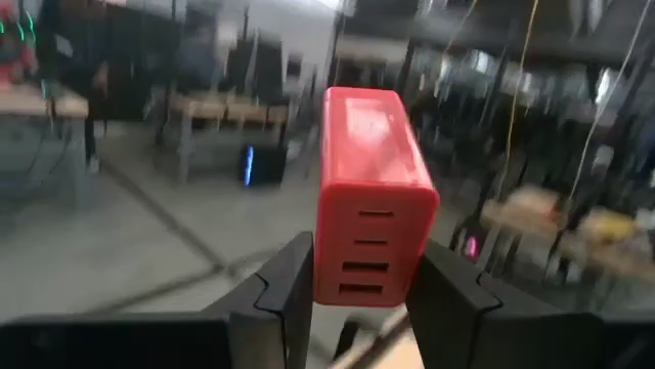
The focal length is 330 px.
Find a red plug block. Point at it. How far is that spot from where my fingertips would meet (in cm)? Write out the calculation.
Where the fingertips would meet: pixel (360, 245), depth ≈ 11.0 cm
Red plug block: pixel (379, 198), depth ≈ 7.2 cm
Forward = object depth − fingertip depth = 7.2 − 11.0 = -3.8 cm
Right of the fingertips ≈ 0.1 cm
Down from the fingertips ≈ -1.7 cm
Total distance = √(forward² + right² + down²) = √((-3.8)² + 0.1² + (-1.7)²) = 4.2 cm
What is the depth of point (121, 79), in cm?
328.9
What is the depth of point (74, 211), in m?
2.633
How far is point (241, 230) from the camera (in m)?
2.924
